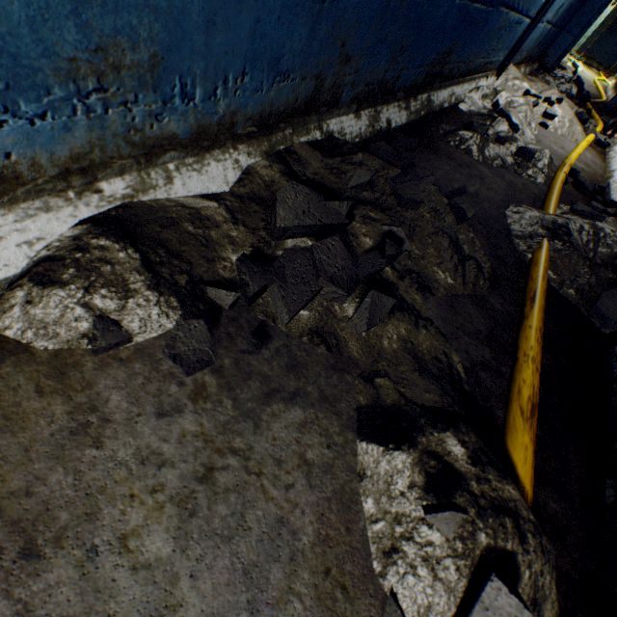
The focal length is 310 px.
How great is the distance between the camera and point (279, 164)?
1158mm

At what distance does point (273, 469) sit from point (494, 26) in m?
3.25

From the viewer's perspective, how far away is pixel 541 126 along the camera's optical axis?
11.2ft

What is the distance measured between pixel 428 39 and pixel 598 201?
6.34 feet

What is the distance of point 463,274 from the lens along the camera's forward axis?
1.26 meters

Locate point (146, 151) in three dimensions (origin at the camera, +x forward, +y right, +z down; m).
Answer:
(0.81, -0.43, -0.41)

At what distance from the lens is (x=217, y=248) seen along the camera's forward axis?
88 cm

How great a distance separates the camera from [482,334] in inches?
45.3

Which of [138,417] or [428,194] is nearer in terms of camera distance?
[138,417]

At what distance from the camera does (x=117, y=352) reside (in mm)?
683

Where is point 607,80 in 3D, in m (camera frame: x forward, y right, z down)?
(11.18, 10.85, -8.26)

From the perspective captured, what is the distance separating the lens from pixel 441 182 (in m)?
1.74

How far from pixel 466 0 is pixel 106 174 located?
6.72ft

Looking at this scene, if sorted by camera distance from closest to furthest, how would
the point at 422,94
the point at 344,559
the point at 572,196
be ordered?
the point at 344,559 < the point at 422,94 < the point at 572,196

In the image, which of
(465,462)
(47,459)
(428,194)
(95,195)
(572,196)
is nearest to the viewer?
(47,459)

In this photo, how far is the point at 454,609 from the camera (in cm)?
60

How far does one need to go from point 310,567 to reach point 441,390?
1.69 feet

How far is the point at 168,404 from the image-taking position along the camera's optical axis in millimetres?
662

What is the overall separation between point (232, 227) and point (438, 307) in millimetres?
780

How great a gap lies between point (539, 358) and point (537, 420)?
222mm

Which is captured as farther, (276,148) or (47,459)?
(276,148)

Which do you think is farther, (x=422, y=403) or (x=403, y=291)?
(x=403, y=291)

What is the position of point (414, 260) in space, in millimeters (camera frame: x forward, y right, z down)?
(1197, 410, -185)
